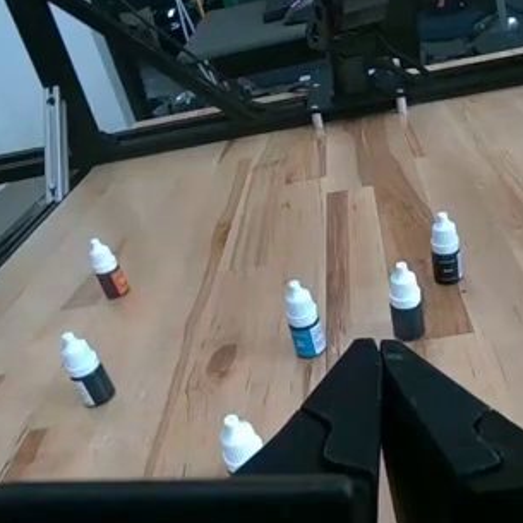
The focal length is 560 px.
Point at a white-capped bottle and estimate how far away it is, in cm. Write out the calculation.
Pixel: (304, 318)
Endpoints: (292, 280), (313, 356)
Size in pixels = √((313 − 292)² + (356 − 280)²) = 79 px
Actual size ≈ 4.8 cm
Distance = focal length × actual size / size in pixels = 560 × 4.8 / 79 = 34.0 cm
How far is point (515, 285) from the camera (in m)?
0.357
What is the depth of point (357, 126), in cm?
68.7
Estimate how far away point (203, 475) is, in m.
0.276
